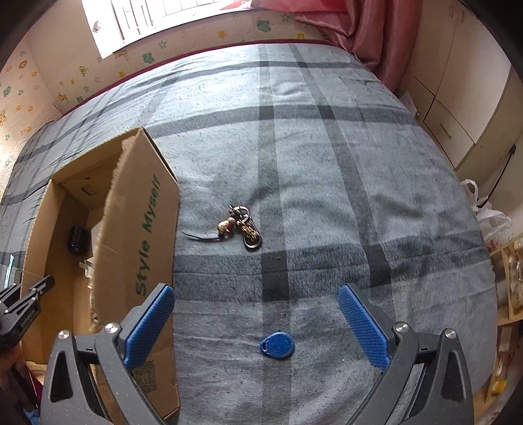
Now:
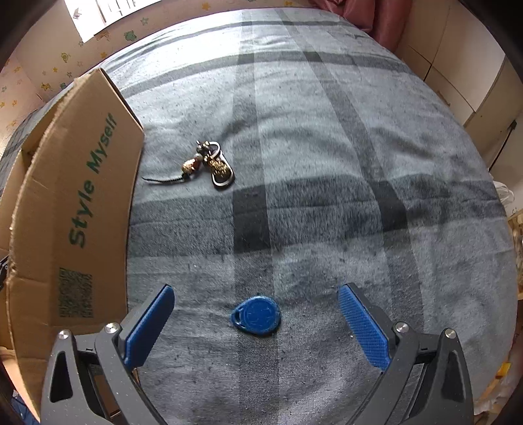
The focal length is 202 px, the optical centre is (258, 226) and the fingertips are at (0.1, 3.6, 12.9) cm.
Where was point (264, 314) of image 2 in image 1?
[283, 344]
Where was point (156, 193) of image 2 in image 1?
[196, 248]
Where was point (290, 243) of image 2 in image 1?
[303, 296]
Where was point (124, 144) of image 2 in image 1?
[166, 202]
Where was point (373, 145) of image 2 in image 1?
[371, 213]
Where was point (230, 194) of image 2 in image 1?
[259, 256]
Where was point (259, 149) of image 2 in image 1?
[281, 218]
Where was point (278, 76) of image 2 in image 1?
[296, 138]
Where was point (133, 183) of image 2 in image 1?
[174, 236]
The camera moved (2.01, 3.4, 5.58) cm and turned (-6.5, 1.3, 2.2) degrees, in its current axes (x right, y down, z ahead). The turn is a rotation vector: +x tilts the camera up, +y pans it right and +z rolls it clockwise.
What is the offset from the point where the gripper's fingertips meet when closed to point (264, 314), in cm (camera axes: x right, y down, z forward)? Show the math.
Match in image 1: (283, 344)
Lens distortion: too large to triangulate
Estimated depth ≈ 12.6 cm
Right of the camera ≈ 0.4 cm
Down from the camera ≈ 5.9 cm
From the fingertips = (right, down, depth) - fingertips = (0.4, 5.9, 12.6) - (0.1, 3.6, 12.9) = (0.3, 2.3, -0.3) cm
If I closed now, would that point be between the fingertips? no
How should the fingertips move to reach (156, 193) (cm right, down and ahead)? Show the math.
Match in image 1: (196, 248)
Lens distortion: too large to triangulate
Estimated depth ≈ 17.3 cm
Right of the camera ≈ -9.7 cm
Down from the camera ≈ -3.2 cm
From the fingertips = (right, down, depth) - fingertips = (-9.7, -3.2, 17.3) - (0.1, 3.6, 12.9) = (-9.8, -6.8, 4.4) cm
If I closed now, would that point be between the fingertips? no
